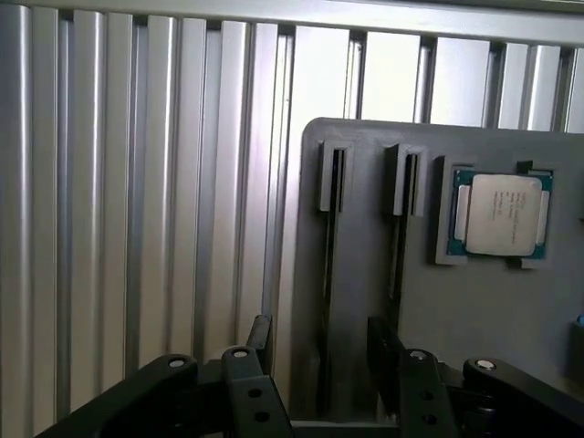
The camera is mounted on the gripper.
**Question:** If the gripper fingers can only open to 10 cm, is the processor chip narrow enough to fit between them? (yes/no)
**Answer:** Yes

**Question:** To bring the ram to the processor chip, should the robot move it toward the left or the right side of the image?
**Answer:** Right

